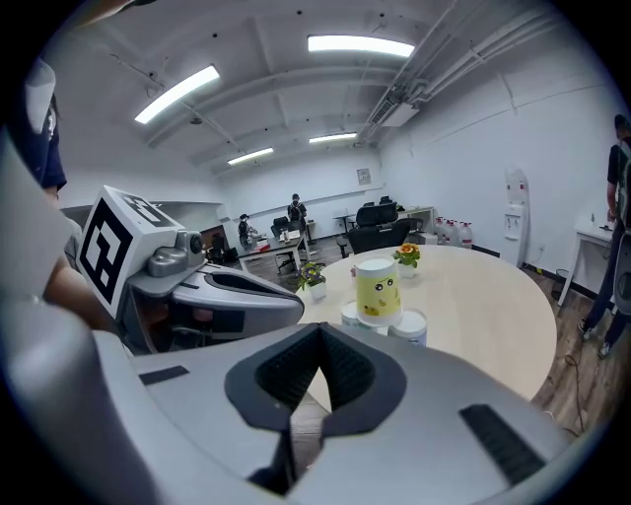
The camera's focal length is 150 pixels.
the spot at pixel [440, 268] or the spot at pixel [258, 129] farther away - The spot at pixel [258, 129]
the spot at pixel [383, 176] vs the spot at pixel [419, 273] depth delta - 4.11 meters
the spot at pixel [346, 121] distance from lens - 3.27 meters
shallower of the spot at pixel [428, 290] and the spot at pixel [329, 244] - The spot at pixel [428, 290]
